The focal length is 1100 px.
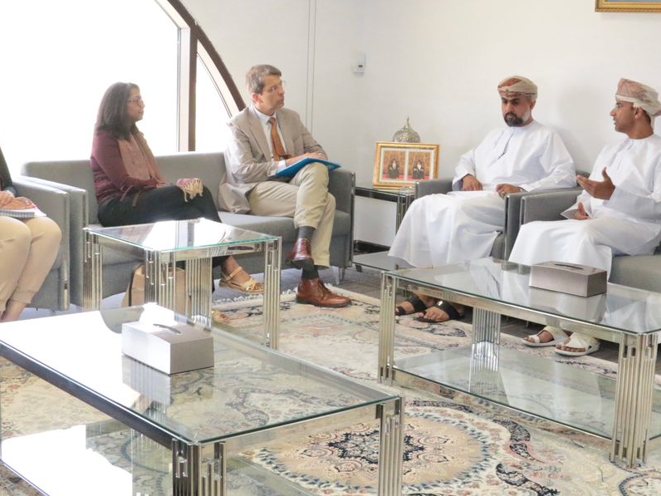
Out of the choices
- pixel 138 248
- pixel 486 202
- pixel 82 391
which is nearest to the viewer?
pixel 82 391

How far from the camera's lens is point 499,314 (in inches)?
193

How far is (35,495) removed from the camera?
3.47 meters

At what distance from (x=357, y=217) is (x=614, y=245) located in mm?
2815

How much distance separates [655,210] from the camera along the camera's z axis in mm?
5675

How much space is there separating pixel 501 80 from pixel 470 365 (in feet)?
9.21

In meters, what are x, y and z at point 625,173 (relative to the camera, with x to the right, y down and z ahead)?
(1.60, -0.40, 5.83)

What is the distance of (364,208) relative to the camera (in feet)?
26.1

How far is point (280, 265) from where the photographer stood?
17.3 ft

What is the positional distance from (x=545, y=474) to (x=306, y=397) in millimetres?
1105

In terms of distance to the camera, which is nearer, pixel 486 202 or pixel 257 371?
pixel 257 371

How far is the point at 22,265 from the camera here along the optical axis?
207 inches

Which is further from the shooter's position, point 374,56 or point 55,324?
point 374,56

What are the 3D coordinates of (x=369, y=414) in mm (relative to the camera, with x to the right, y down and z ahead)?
(105, 446, 2962)

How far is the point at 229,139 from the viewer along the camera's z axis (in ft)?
21.7

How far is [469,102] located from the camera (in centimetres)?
719

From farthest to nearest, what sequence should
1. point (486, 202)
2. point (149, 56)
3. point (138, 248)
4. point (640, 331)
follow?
point (149, 56)
point (486, 202)
point (138, 248)
point (640, 331)

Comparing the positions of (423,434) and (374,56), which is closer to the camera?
(423,434)

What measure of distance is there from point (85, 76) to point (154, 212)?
7.30ft

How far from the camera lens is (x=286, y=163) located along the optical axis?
661 centimetres

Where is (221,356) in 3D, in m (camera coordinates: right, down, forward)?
(-0.34, 0.33, 3.45)

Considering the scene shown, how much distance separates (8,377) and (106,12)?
407 centimetres

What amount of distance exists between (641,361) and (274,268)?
1981 millimetres
